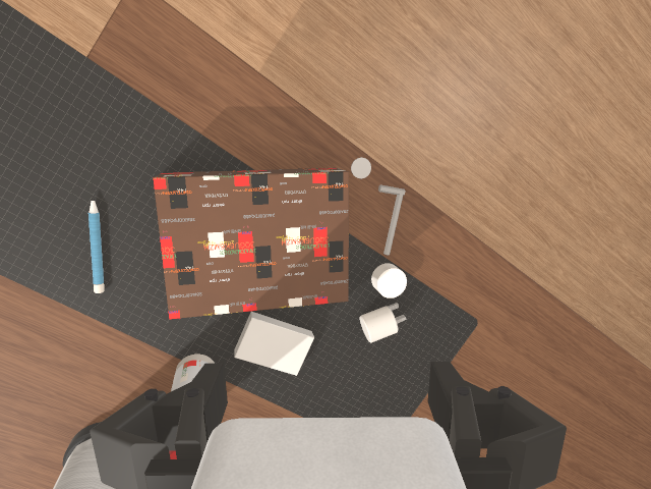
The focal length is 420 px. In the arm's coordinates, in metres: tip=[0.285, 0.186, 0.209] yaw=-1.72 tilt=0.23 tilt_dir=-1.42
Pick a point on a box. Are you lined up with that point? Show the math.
Box: at (253, 239)
Going straight down, the gripper lands at: (266, 233)
Error right in the picture ≈ -0.014 m
Error up in the picture ≈ -0.006 m
Picture right, in the arm's axes = (cos(yaw), sin(yaw)) = (cos(-1.72), sin(-1.72)) = (-0.149, -0.989)
Picture up, in the arm's axes = (-sin(yaw), cos(yaw)) = (0.989, -0.149)
Move = error right × picture right + error up × picture up = -0.014 × (-0.149, -0.989) + (-0.006) × (0.989, -0.149) = (-0.004, 0.015) m
Target = tip + move = (0.285, 0.186) + (-0.004, 0.015) = (0.281, 0.201) m
Length of the move = √((-0.004)² + 0.015²) = 0.016 m
Lined up (within 0.02 m)? 0.016 < 0.02, so yes
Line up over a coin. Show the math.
Coin: at (361, 168)
Going straight down, the gripper lands at: (266, 233)
Error right in the picture ≈ 0.126 m
Error up in the picture ≈ 0.062 m
Picture right, in the arm's axes = (cos(yaw), sin(yaw)) = (cos(-1.72), sin(-1.72)) = (-0.149, -0.989)
Picture up, in the arm's axes = (-sin(yaw), cos(yaw)) = (0.989, -0.149)
Move = error right × picture right + error up × picture up = 0.126 × (-0.149, -0.989) + 0.062 × (0.989, -0.149) = (0.043, -0.134) m
Target = tip + move = (0.285, 0.186) + (0.043, -0.134) = (0.328, 0.052) m
Length of the move = √(0.043² + (-0.134)²) = 0.141 m
Lined up to begin with (within 0.02 m)? 0.141 ≥ 0.02, so no
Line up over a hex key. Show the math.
Hex key: at (395, 213)
Going straight down, the gripper lands at: (266, 233)
Error right in the picture ≈ 0.170 m
Error up in the picture ≈ 0.005 m
Picture right, in the arm's axes = (cos(yaw), sin(yaw)) = (cos(-1.72), sin(-1.72)) = (-0.149, -0.989)
Picture up, in the arm's axes = (-sin(yaw), cos(yaw)) = (0.989, -0.149)
Move = error right × picture right + error up × picture up = 0.170 × (-0.149, -0.989) + 0.005 × (0.989, -0.149) = (-0.020, -0.169) m
Target = tip + move = (0.285, 0.186) + (-0.020, -0.169) = (0.265, 0.017) m
Length of the move = √((-0.020)² + (-0.169)²) = 0.170 m
Lined up to begin with (within 0.02 m)? 0.170 ≥ 0.02, so no
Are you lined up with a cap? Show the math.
Cap: at (389, 280)
Going straight down, the gripper lands at: (266, 233)
Error right in the picture ≈ 0.159 m
Error up in the picture ≈ -0.080 m
Picture right, in the arm's axes = (cos(yaw), sin(yaw)) = (cos(-1.72), sin(-1.72)) = (-0.149, -0.989)
Picture up, in the arm's axes = (-sin(yaw), cos(yaw)) = (0.989, -0.149)
Move = error right × picture right + error up × picture up = 0.159 × (-0.149, -0.989) + (-0.080) × (0.989, -0.149) = (-0.103, -0.145) m
Target = tip + move = (0.285, 0.186) + (-0.103, -0.145) = (0.182, 0.041) m
Length of the move = √((-0.103)² + (-0.145)²) = 0.178 m
Lined up (within 0.02 m)? 0.178 ≥ 0.02, so no
